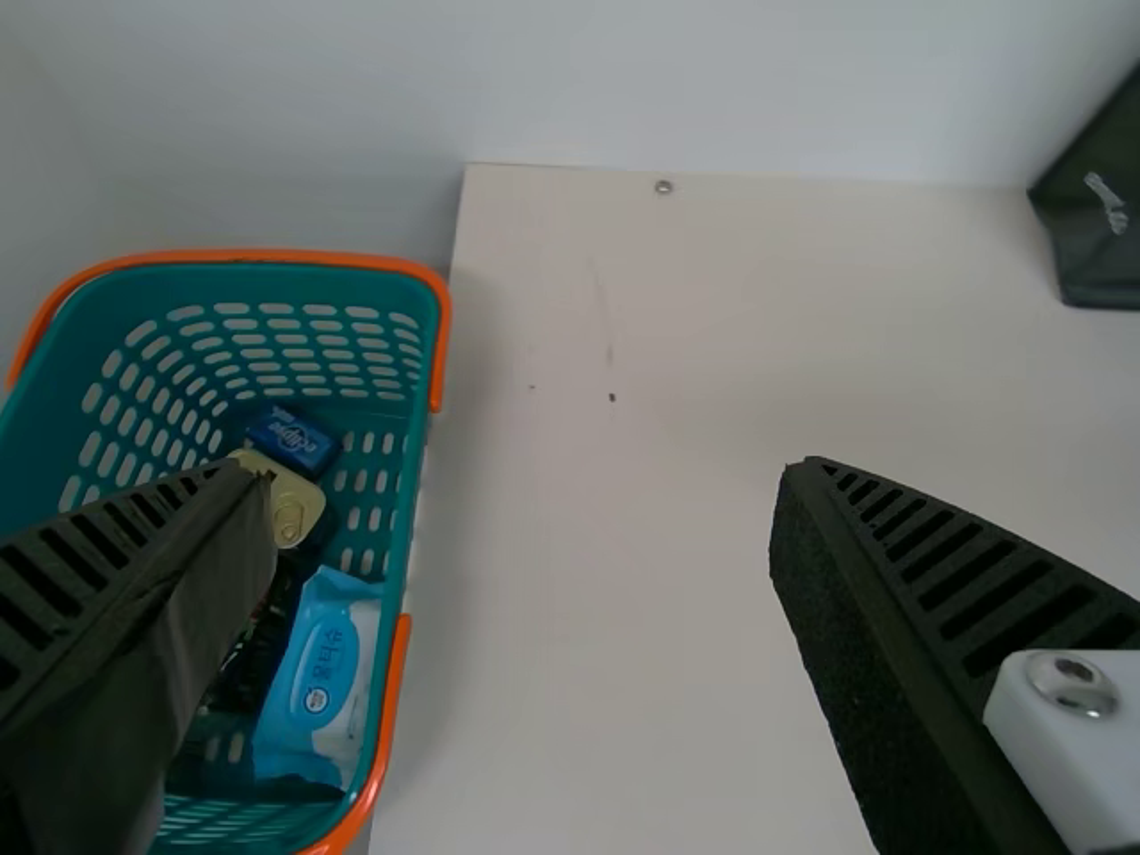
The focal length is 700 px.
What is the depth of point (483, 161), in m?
0.593
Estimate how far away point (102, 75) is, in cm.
53.0
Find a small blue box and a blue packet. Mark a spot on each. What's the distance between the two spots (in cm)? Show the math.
Small blue box: at (278, 435), depth ≈ 60.7 cm
Blue packet: at (314, 713), depth ≈ 47.8 cm
Offset in the image plane ≈ 20.5 cm
Depth offset = 60.7 − 47.8 = 12.9 cm
Distance = √(offset in the image plane² + depth offset²) = √(20.5² + 12.9²) = 24.2 cm
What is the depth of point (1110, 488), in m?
0.475
